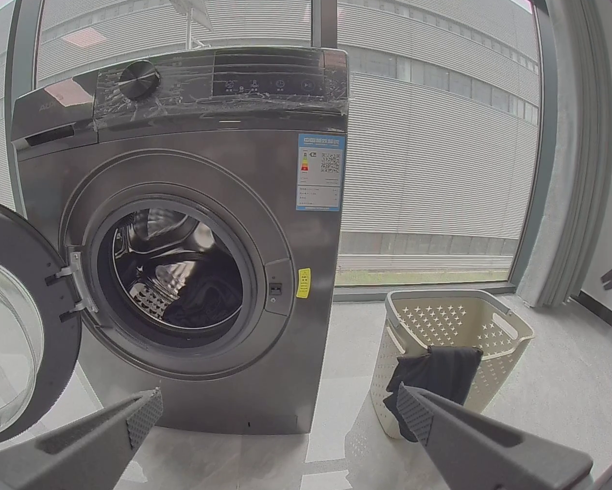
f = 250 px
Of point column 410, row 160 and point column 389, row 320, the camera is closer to point column 389, row 320.
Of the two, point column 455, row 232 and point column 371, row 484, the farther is point column 455, row 232.
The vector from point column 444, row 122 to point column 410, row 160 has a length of 11.0 in.
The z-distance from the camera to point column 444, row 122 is 44.2 in.
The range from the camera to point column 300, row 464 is 19.3 in.
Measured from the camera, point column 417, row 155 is 45.7 in away.
